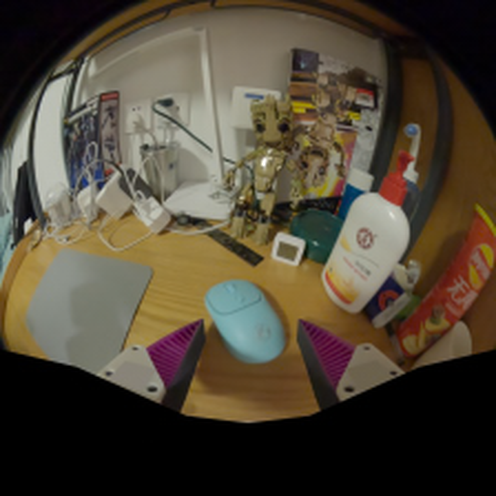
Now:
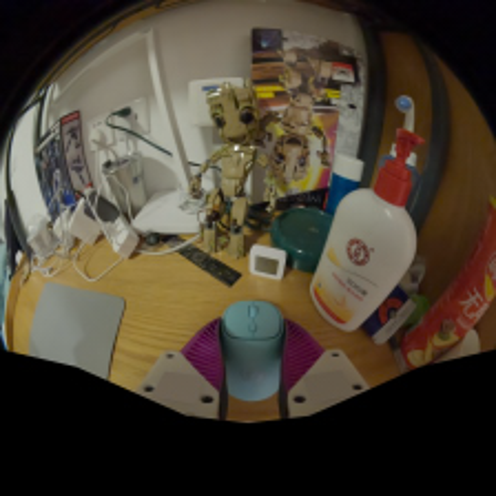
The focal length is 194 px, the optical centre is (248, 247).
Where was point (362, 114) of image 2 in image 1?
[376, 135]
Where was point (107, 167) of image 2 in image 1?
[145, 149]
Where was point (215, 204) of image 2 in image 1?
[248, 196]
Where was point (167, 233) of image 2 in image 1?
[197, 217]
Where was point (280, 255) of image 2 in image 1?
[300, 243]
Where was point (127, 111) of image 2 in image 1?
[169, 102]
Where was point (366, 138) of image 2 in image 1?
[378, 157]
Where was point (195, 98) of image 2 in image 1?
[238, 103]
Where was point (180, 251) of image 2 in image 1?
[209, 233]
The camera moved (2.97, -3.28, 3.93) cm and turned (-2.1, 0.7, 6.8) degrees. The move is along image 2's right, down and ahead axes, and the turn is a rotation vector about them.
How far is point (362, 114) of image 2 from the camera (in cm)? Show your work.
Same point in image 1: (376, 135)
Lens distortion: too large to triangulate
Depth ≈ 21.9 cm
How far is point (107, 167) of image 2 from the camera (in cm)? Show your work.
Same point in image 1: (145, 149)
Lens distortion: too large to triangulate
Depth ≈ 27.3 cm
